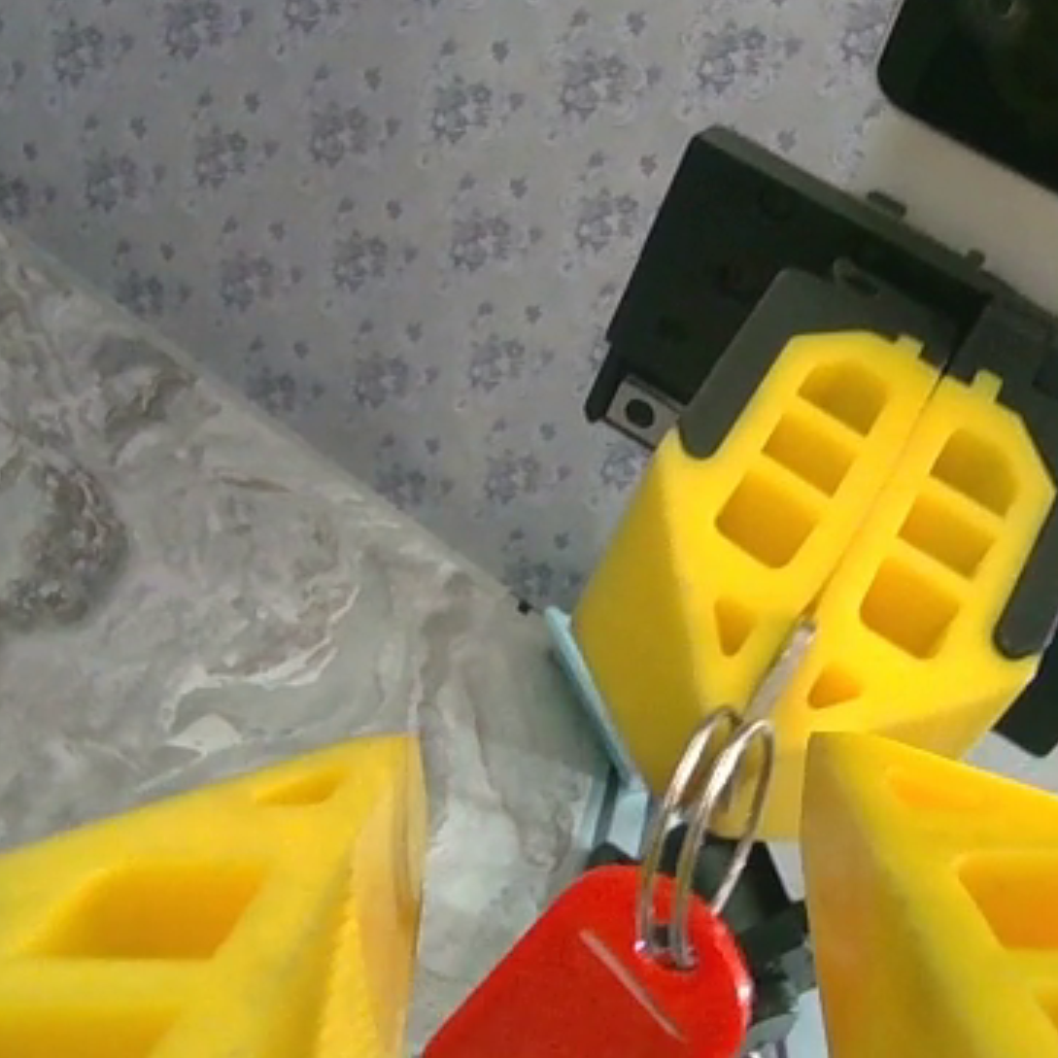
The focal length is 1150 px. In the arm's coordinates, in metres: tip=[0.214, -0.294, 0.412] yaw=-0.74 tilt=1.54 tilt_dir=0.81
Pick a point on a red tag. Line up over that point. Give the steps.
Red tag: at (598, 992)
Spot straight below the gripper: below the image
Gap right in the image ≈ 0.019 m
Gap up in the image ≈ 0.008 m
Image right, in the arm's axes = (cos(yaw), sin(yaw)) = (cos(-0.74), sin(-0.74)) = (0.738, -0.674)
Image up, in the arm's axes = (-sin(yaw), cos(yaw)) = (0.674, 0.738)
Move = gap right × image right + gap up × image up = 0.019 × (0.738, -0.674) + 0.008 × (0.674, 0.738) = (0.019, -0.007) m
Goal = tip + move = (0.214, -0.294) + (0.019, -0.007) = (0.233, -0.301) m
Distance to move = √(0.019² + (-0.007)²) = 0.02025 m
Lined up before the move (within 0.02 m)? 0.02025 ≥ 0.02, so no
